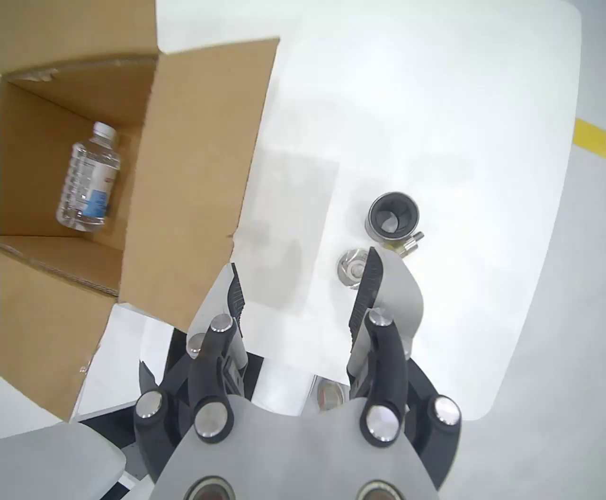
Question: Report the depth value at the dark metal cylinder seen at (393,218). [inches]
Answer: 11.8 inches

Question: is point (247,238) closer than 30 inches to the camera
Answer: Yes

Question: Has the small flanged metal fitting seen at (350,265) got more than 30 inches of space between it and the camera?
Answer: No

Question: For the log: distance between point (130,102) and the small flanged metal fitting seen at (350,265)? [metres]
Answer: 0.372 metres

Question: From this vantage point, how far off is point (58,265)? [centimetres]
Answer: 26.8 centimetres

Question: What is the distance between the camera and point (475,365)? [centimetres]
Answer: 29.3 centimetres

